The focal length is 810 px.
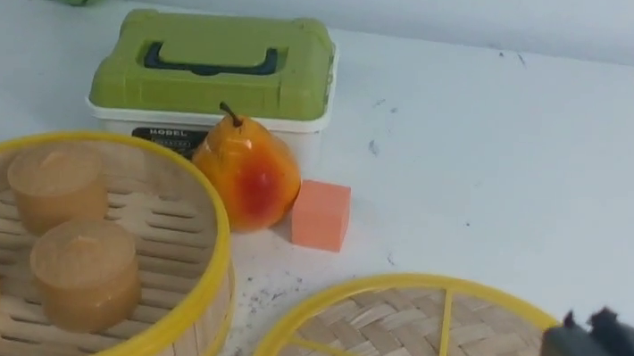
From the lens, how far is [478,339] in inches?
18.86

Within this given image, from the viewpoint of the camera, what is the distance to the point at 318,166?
66.2cm

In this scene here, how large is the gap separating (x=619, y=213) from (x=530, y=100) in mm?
158

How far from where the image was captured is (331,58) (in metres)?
0.66

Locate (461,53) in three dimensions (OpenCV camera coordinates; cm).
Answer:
(14.0, -12.1, 80.0)

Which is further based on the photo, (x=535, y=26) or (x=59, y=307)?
(x=535, y=26)

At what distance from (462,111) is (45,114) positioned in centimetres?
37.4

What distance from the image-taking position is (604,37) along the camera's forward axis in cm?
80.3

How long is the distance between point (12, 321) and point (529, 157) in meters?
0.42

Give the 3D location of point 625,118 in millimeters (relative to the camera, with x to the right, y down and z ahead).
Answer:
(264, -51, 714)

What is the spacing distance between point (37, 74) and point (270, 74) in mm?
288

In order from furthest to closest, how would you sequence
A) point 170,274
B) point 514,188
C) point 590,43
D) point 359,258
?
point 590,43 → point 514,188 → point 359,258 → point 170,274

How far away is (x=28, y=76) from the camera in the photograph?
77.5 cm

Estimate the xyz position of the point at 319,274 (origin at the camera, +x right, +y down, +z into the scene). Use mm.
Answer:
(2, 67, 564)

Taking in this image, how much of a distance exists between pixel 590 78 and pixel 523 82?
0.06 metres

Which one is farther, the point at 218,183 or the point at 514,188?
the point at 514,188

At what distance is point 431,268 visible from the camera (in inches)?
22.40

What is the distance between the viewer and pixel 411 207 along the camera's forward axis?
621 millimetres

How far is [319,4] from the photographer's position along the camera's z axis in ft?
2.83

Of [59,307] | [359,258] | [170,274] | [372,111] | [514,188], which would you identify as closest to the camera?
[59,307]

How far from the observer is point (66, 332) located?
1.570ft

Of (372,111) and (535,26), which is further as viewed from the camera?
(535,26)

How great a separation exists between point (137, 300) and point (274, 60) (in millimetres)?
231
